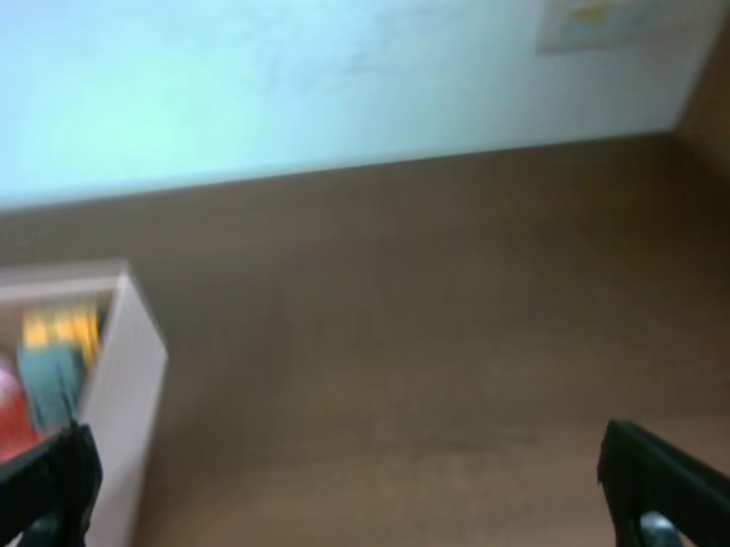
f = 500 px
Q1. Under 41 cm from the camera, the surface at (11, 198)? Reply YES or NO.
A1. NO.

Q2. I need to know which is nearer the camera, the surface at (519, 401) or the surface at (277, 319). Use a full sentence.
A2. Depth-wise, of the surface at (519, 401) and the surface at (277, 319), the nearer is the surface at (519, 401).

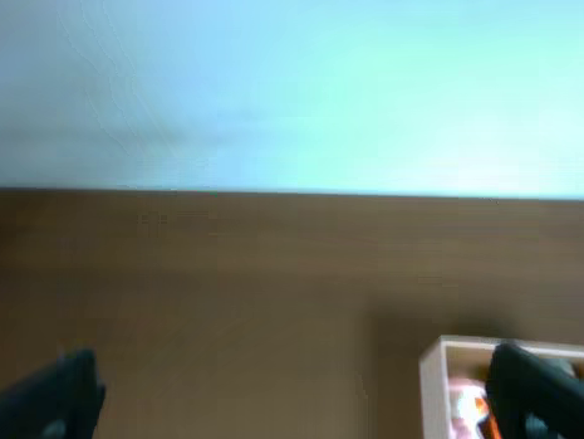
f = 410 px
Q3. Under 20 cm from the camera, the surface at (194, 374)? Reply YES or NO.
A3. NO.

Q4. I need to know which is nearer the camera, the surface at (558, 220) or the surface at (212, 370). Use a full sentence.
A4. Depth-wise, of the surface at (558, 220) and the surface at (212, 370), the nearer is the surface at (212, 370).

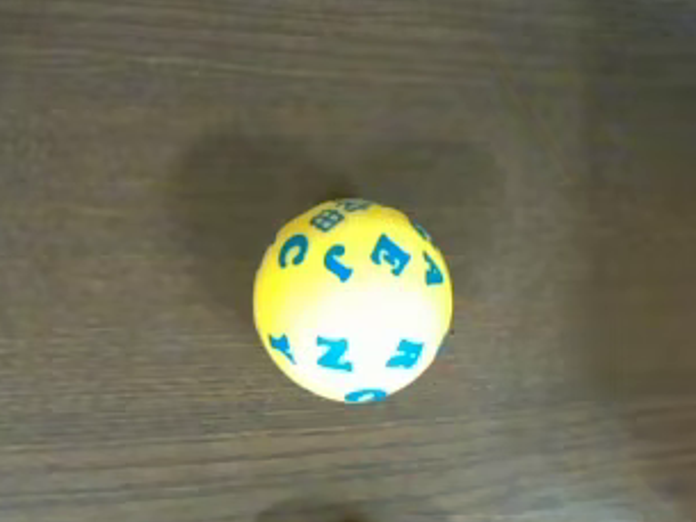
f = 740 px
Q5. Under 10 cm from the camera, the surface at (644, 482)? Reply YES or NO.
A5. NO.

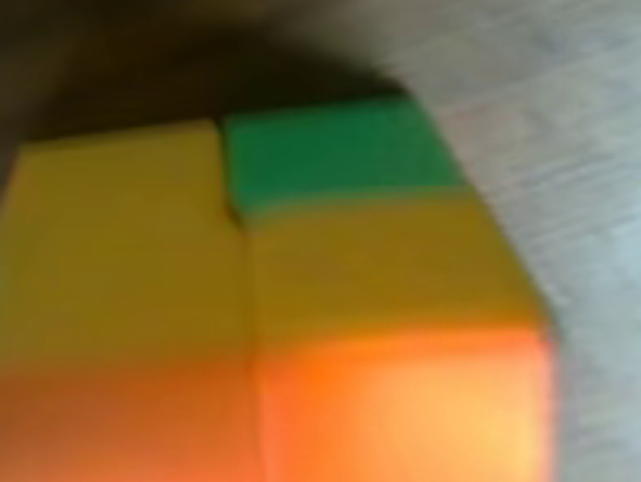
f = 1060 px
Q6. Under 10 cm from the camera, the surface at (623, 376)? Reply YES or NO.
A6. NO.

